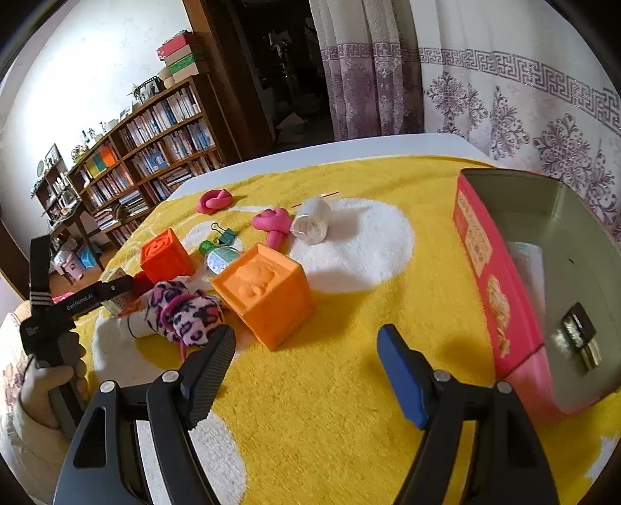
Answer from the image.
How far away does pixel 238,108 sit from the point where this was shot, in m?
Maybe 1.322 metres.
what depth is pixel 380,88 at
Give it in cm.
Close to 52.0 centimetres.
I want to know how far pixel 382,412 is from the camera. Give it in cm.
Estimated at 12.3 centimetres.
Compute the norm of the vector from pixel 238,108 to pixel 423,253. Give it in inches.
Looks like 64.3 inches.
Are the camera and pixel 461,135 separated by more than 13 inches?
Yes
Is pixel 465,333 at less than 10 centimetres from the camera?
No
